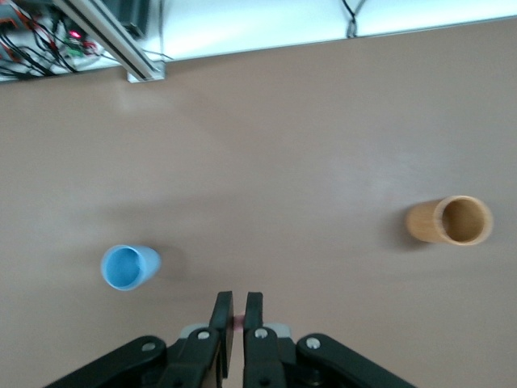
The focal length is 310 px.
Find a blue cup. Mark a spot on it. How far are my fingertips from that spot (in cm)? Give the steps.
Where the fingertips would meet: at (239, 309), depth ≈ 16.4 cm
Blue cup: at (128, 266), depth ≈ 63.1 cm
Forward = object depth - fingertip depth = 63.1 - 16.4 = 46.7 cm
Right of the fingertips ≈ -25.8 cm
Down from the fingertips ≈ 8.4 cm
Straight-line distance = √(forward² + right² + down²) = √(46.7² + (-25.8)² + 8.4²) = 54.0 cm
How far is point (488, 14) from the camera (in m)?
0.643
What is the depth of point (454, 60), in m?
0.643
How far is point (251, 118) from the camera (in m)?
0.673
